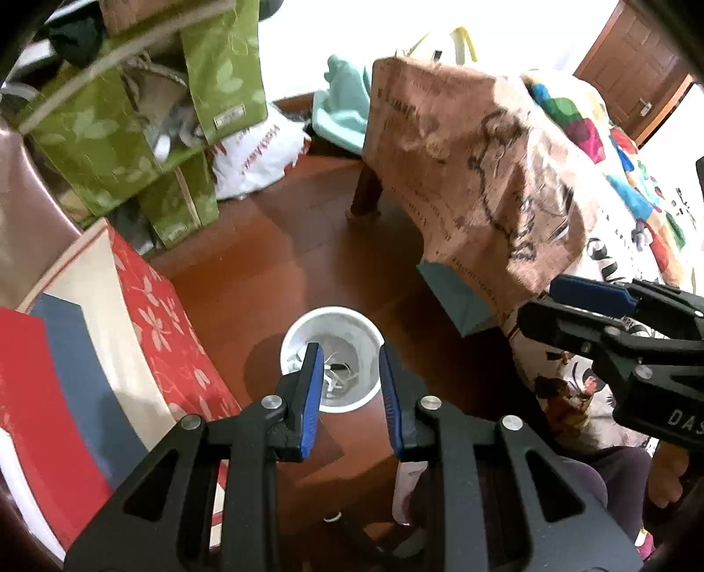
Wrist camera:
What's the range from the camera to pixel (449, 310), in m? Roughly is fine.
0.70 m.
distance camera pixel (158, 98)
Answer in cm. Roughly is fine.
26 cm.
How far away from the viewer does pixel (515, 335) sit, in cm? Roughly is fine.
39 cm.
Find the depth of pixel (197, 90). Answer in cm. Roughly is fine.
29 cm.
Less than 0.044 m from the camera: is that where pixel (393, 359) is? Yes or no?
No.
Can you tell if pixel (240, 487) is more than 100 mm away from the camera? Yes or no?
No.
